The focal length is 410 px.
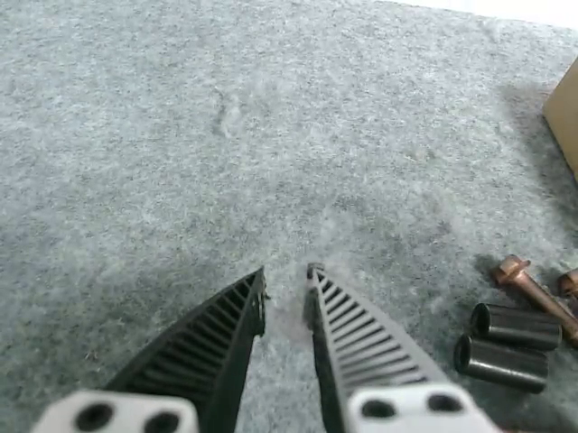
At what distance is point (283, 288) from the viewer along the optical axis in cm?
20.0

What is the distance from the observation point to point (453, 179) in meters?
0.253

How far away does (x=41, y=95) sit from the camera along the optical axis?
27.7 cm

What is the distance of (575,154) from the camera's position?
10.30 inches

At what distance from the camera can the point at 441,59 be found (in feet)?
1.106

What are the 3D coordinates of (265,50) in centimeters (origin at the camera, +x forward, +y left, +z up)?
(32.7, 1.9, 13.3)

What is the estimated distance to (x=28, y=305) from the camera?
0.614 ft

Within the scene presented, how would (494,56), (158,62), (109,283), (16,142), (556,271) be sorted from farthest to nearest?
(494,56), (158,62), (16,142), (556,271), (109,283)

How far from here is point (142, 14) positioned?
347 mm

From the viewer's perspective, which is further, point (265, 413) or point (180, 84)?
point (180, 84)

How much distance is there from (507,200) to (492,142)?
0.052 metres

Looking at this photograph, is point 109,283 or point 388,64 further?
point 388,64

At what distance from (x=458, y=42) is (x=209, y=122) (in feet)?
0.769

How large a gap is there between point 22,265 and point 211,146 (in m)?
0.121

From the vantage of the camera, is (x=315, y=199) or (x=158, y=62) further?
(x=158, y=62)

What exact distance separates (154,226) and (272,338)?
0.087 metres

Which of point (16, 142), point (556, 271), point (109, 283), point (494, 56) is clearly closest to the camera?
point (109, 283)

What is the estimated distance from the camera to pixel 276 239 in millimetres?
216

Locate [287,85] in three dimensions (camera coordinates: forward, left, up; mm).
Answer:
(301, 1, 98)

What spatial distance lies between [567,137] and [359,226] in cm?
16.3

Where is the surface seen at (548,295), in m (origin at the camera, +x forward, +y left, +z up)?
(0.198, -0.126, -0.038)

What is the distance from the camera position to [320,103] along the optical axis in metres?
0.291

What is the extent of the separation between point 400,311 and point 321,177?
9.2 cm
